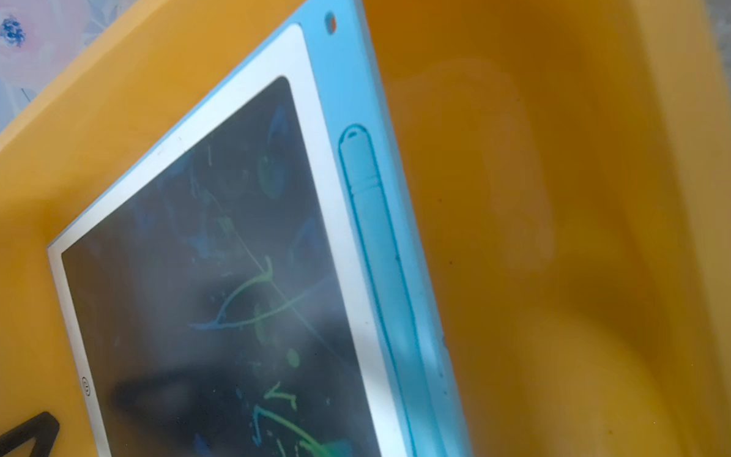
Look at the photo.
Q1. Compute the depth of the surface at (3, 447) in camera coordinates. I need it in centimeters.
A1. 22.0cm

Q2. Is the surface at (104, 274) farther from the camera than the surface at (212, 149), or is it the other way around?
A2. the surface at (104, 274)

Q3. Is the surface at (152, 364) out past 41cm from the camera?
A3. no

Q4. At what distance from the camera does the surface at (43, 114) appear in centimeters?
A4. 18.8cm

Q5. Could you tell me how far apart the surface at (43, 114) and the surface at (383, 345) really are in centimeters?
A5. 19.6cm

Q6. Range to the surface at (43, 344) in centimeters?
A6. 25.8cm

